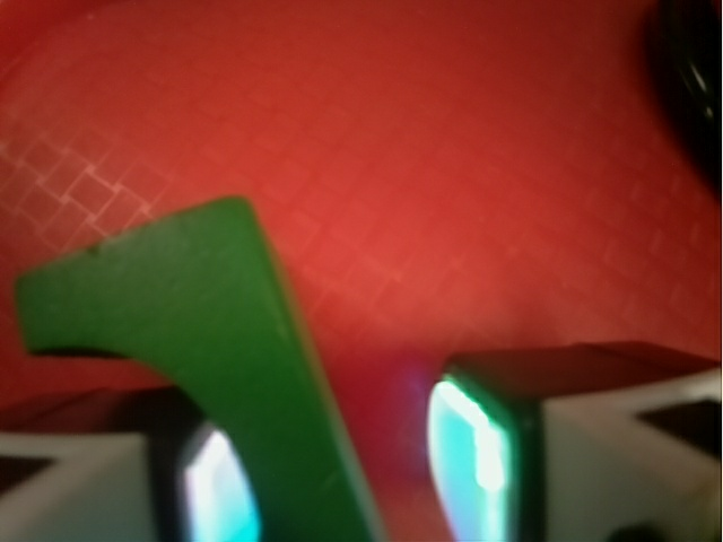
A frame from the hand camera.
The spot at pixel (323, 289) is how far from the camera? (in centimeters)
7.0
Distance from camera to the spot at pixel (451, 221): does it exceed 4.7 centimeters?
Yes.
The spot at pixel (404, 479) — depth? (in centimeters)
6.4
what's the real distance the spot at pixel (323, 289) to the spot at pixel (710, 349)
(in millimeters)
85
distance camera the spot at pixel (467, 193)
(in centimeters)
7.6
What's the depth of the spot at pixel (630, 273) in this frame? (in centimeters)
7.6
